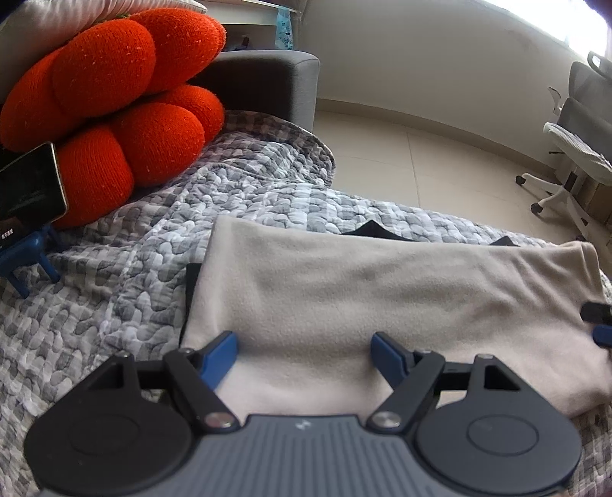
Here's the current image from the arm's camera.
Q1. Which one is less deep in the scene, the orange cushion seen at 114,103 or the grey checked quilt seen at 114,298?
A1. the grey checked quilt

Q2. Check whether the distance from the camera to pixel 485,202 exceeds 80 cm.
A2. yes

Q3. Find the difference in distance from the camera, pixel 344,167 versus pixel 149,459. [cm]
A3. I'd say 117.0 cm.

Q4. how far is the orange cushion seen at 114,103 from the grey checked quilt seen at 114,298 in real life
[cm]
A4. Around 22.2 cm, point to point.

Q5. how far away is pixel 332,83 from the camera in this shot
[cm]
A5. Depth: 160.7 cm.

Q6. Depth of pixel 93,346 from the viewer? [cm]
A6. Close to 16.7 cm.

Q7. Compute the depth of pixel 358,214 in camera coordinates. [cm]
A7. Close to 28.3 cm.

